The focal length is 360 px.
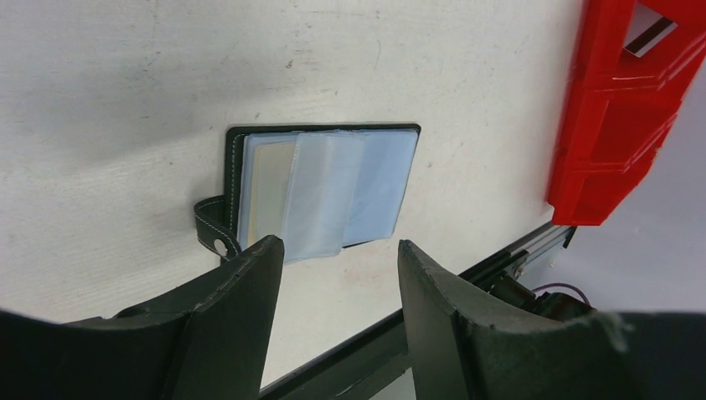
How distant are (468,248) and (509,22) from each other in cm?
27.5

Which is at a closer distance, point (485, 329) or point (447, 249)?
point (485, 329)

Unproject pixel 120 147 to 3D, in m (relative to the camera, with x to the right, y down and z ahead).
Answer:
(-0.109, -0.027, 0.168)

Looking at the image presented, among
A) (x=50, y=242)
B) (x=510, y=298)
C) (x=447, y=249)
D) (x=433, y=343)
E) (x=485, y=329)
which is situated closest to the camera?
(x=485, y=329)

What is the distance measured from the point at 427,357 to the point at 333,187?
16.9 centimetres

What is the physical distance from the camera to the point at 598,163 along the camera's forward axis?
1.520ft

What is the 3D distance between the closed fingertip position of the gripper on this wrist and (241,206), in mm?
92

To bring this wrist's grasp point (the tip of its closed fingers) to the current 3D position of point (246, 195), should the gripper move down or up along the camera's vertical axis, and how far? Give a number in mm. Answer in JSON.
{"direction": "up", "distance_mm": 22}

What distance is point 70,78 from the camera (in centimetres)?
14.5

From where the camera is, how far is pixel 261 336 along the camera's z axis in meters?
0.12

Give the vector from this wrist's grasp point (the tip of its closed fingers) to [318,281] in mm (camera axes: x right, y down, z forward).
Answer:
(-23, 49, 162)

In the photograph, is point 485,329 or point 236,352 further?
point 236,352

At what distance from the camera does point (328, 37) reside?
0.681ft

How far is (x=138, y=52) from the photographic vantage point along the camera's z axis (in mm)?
155

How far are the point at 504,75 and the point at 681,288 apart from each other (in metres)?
0.59

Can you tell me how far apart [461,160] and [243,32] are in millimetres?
250

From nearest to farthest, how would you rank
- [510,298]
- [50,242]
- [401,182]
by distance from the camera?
[50,242] → [401,182] → [510,298]

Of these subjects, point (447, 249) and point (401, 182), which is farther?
point (447, 249)

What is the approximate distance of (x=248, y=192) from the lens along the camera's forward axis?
0.705 feet

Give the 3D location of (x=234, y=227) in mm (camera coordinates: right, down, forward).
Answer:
(-71, 14, 220)

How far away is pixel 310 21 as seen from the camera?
0.20 meters

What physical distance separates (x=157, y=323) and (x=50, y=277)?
16.4 cm

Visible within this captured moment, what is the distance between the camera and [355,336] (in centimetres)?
40.3

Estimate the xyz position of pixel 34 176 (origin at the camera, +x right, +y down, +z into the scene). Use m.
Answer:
(-0.136, -0.012, 0.153)

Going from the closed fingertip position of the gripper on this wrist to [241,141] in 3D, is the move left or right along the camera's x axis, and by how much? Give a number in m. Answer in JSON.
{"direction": "left", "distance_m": 0.056}

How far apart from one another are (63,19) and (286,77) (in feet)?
0.33

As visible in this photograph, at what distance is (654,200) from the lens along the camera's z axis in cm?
62.1
